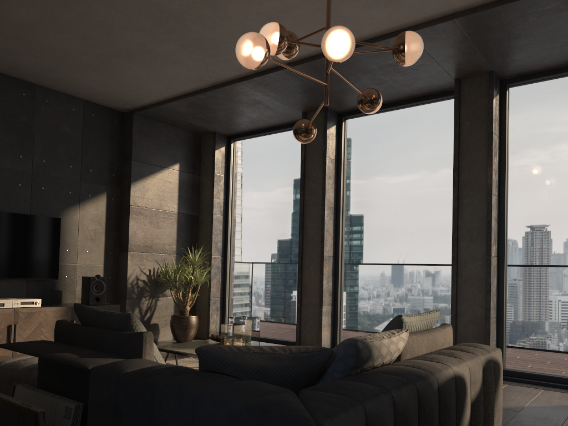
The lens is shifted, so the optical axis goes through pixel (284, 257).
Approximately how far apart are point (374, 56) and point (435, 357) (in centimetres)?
323

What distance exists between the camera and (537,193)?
476cm

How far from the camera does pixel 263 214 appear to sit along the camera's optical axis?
687 cm

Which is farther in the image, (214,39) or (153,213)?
(153,213)

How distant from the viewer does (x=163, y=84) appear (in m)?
5.49

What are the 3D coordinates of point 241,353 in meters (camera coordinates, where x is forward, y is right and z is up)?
(1.82, -0.16, -0.35)

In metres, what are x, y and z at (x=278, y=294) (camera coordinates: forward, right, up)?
(6.65, -0.08, -0.50)

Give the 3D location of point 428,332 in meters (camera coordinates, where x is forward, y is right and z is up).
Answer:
(2.68, 0.79, -0.41)

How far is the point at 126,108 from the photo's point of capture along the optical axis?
20.9 feet

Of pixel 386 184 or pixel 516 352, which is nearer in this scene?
pixel 516 352

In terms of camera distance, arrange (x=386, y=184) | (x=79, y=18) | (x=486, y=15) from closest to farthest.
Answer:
(x=486, y=15) → (x=79, y=18) → (x=386, y=184)

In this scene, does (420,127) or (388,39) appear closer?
(388,39)

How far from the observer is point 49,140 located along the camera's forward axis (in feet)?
18.7

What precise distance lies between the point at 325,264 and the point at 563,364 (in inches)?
104

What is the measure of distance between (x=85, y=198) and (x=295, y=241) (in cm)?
270

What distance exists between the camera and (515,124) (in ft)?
16.1

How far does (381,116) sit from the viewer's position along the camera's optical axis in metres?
5.82

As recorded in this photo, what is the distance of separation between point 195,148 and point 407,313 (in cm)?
390

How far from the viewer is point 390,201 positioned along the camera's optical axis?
18.7 feet

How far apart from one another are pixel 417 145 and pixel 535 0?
2079 mm

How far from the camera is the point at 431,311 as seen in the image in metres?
2.89

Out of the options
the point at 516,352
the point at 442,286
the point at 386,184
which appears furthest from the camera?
the point at 386,184

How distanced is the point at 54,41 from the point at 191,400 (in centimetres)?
423
